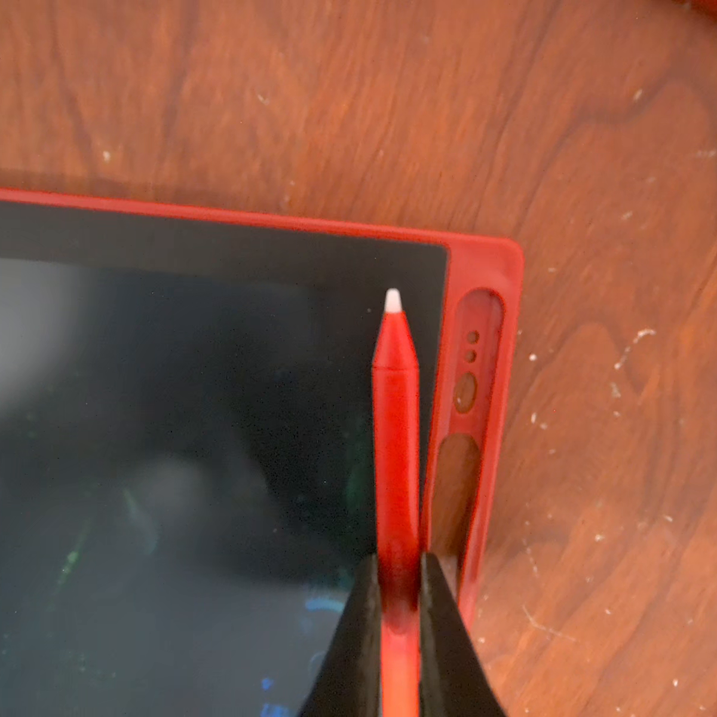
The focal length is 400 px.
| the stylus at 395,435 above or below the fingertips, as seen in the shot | Above. |
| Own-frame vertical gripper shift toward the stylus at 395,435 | Up. |
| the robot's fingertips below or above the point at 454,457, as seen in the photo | Below. |
